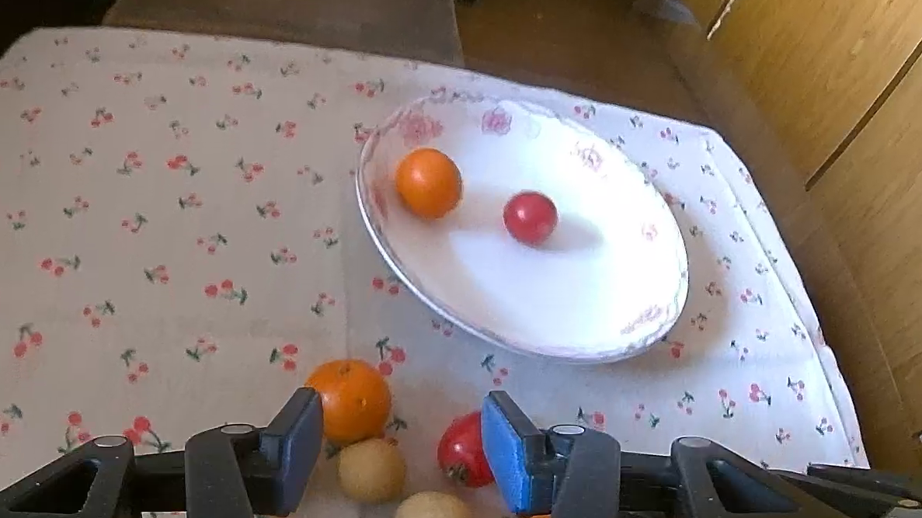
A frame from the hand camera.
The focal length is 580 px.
For horizontal centring in the image, the cherry-print cloth located at (x=97, y=227) has to move to the right.
Looking at the image, the white flowered plate located at (x=571, y=320) is positioned relative to the small red tomato located at (x=530, y=217) in this vertical direction: down.
The photo shows the cherry-print cloth located at (x=97, y=227), relative to the white flowered plate located at (x=571, y=320), on the left.
Carrying the small red tomato located at (x=530, y=217) to the cherry-print cloth located at (x=97, y=227) means a horizontal move to the left in the frame.
the on-screen vertical direction for getting the cherry-print cloth located at (x=97, y=227) to the white flowered plate located at (x=571, y=320) is down
